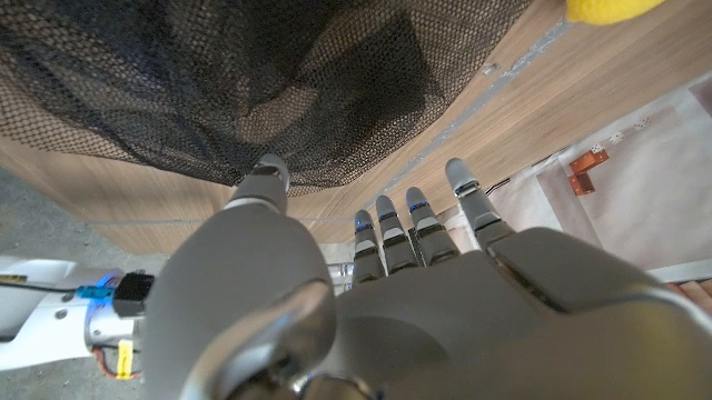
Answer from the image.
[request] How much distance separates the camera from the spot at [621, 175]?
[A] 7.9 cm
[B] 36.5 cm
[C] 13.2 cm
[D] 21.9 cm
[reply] [B] 36.5 cm
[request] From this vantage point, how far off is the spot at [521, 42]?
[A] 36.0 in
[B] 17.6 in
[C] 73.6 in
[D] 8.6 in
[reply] [D] 8.6 in
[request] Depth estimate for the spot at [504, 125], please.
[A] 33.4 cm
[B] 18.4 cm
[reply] [A] 33.4 cm
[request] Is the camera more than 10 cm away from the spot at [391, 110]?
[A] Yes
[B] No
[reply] [A] Yes
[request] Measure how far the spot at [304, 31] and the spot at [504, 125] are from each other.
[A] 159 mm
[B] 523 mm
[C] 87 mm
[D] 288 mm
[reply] [D] 288 mm
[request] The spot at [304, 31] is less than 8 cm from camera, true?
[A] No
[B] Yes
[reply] [A] No
